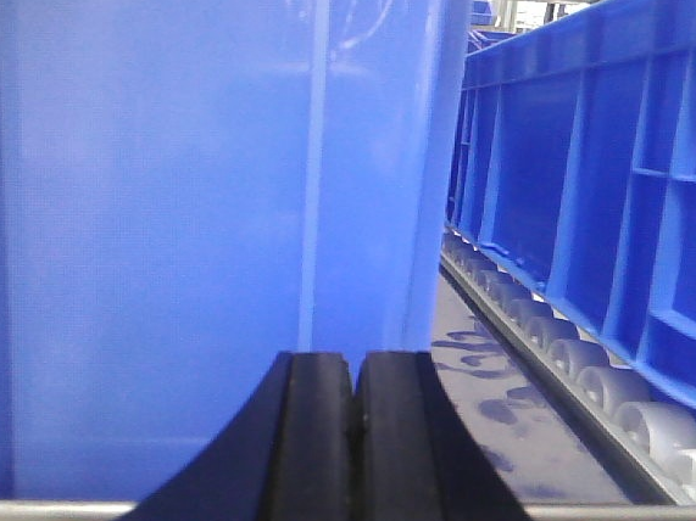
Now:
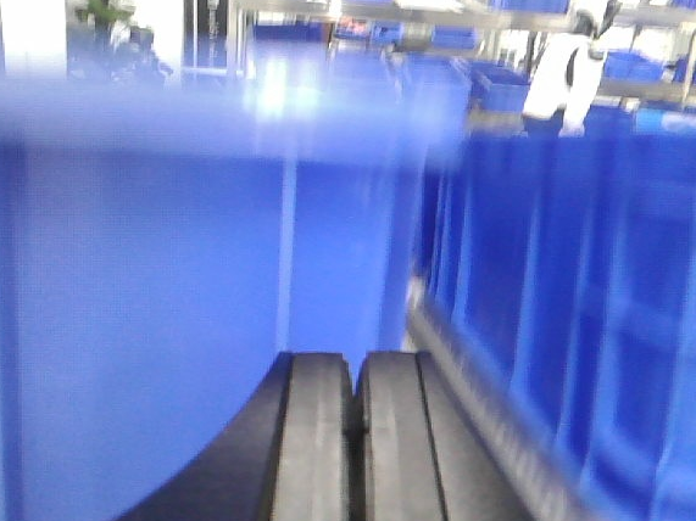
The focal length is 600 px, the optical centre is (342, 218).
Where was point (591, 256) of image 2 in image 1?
[649, 119]
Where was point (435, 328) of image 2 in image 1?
[458, 259]
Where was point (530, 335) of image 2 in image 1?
[571, 231]
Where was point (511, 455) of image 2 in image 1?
[549, 358]
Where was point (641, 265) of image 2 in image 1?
out of view
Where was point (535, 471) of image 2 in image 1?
[578, 368]
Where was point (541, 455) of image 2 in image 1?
[584, 351]
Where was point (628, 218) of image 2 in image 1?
out of view
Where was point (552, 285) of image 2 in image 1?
[599, 169]
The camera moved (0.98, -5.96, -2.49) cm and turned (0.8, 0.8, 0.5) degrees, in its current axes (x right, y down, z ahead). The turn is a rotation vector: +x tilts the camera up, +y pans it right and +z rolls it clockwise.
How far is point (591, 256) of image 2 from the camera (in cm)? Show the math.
Match in image 1: (649, 119)
Lens distortion: small
Without the rotation = (649, 119) rotated by (-0.8, -0.8, -0.5) degrees = (637, 126)
Shift in y = 126 - 256 = -130 px
Pixels from centre = 126 - 218 = -92 px
Depth = (focal length * move down - pixels from centre * move ahead) / shift = (600 * (-5.96) - (-92) * (-2.49)) / (-130) = (-3576 - 229.08) / (-130) = -3805.08 / (-130) = 29.3 cm
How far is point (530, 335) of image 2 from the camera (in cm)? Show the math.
Match in image 1: (571, 231)
Lens distortion: small
Without the rotation = (571, 231) rotated by (-0.8, -0.8, -0.5) degrees = (562, 237)
Shift in y = 237 - 335 = -98 px
Pixels from centre = 237 - 218 = 19 px
Depth = (focal length * move down - pixels from centre * move ahead) / shift = (600 * (-5.96) - 19 * (-2.49)) / (-98) = (-3576 - (-47.31)) / (-98) = -3528.69 / (-98) = 36.0 cm
